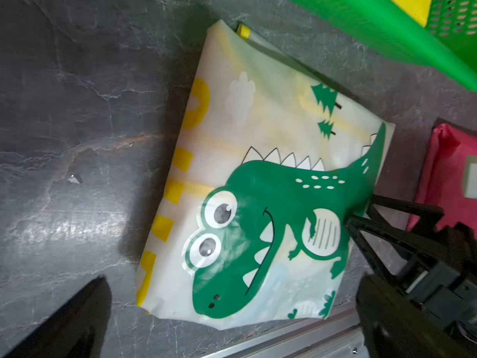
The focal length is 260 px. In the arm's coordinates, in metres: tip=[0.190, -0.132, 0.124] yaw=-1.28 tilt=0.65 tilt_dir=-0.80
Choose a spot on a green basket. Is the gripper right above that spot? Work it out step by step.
Green basket: pixel (463, 41)
Where the gripper would land: (147, 190)
Error right in the picture ≈ 0.343 m
Error up in the picture ≈ 0.117 m
Picture right, in the arm's axes = (cos(yaw), sin(yaw)) = (cos(-1.28), sin(-1.28)) = (0.287, -0.958)
Picture up, in the arm's axes = (-sin(yaw), cos(yaw)) = (0.958, 0.287)
Move = error right · picture right + error up · picture up = 0.343 · (0.287, -0.958) + 0.117 · (0.958, 0.287) = (0.211, -0.295) m
New position = tip + move = (0.190, -0.132) + (0.211, -0.295) = (0.401, -0.427) m
Distance to move = √(0.211² + (-0.295)²) = 0.363 m
Lined up (within 0.02 m)? 0.363 ≥ 0.02, so no
